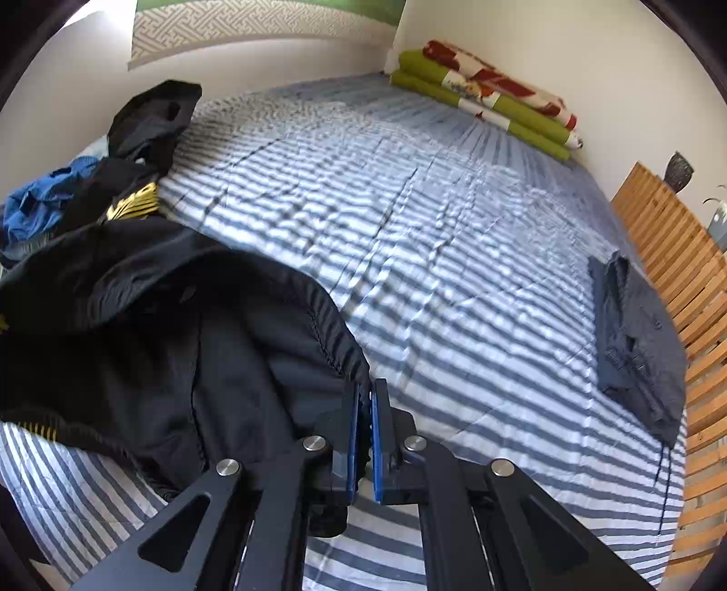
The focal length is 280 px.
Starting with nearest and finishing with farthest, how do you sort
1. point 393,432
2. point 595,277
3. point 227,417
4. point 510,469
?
1. point 510,469
2. point 393,432
3. point 227,417
4. point 595,277

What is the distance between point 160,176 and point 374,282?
0.363 meters

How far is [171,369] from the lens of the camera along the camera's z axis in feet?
0.526

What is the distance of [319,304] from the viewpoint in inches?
7.44

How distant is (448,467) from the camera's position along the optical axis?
6.3 cm

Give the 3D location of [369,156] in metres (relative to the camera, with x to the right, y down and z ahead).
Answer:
(0.007, -0.258, 0.404)

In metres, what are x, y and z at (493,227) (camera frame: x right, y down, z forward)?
(0.181, -0.120, 0.347)

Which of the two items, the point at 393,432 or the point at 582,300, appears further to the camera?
the point at 582,300

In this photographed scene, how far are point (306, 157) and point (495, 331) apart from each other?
13.99 inches

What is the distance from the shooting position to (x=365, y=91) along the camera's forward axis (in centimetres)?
80.5

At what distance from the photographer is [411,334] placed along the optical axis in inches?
8.88

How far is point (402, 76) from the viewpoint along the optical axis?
95.1 cm

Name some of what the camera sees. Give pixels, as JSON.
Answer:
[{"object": "folded dark grey garment", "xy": [636, 332]}, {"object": "wooden slatted rail", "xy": [691, 318]}]

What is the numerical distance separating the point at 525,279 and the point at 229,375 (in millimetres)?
329

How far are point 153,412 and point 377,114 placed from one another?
30.58 inches

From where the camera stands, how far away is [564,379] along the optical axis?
0.735ft

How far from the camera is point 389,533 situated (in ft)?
0.441

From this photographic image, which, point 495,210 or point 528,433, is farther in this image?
point 495,210
